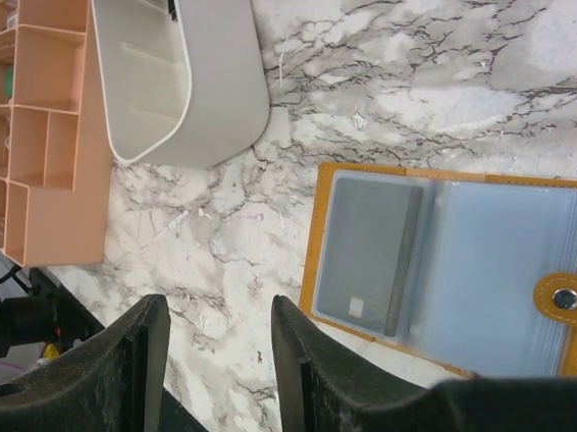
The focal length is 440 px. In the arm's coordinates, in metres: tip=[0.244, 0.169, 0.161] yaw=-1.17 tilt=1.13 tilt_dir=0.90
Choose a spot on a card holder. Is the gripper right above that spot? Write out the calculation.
Card holder: pixel (442, 250)
Going straight down, the gripper lands at: (403, 287)
Offset right in the image ≈ 0.022 m
Offset up in the image ≈ 0.020 m
Image right, in the arm's axes = (cos(yaw), sin(yaw)) = (cos(-1.17), sin(-1.17)) = (0.390, -0.921)
Image up, in the arm's axes = (-sin(yaw), cos(yaw)) = (0.921, 0.390)
Move = offset right × image right + offset up × image up = 0.022 × (0.390, -0.921) + 0.020 × (0.921, 0.390) = (0.027, -0.012) m
Target = tip + move = (0.244, 0.169) + (0.027, -0.012) = (0.271, 0.157) m
Distance to move = √(0.027² + (-0.012)²) = 0.030 m
Lined up (within 0.02 m)? 0.030 ≥ 0.02, so no
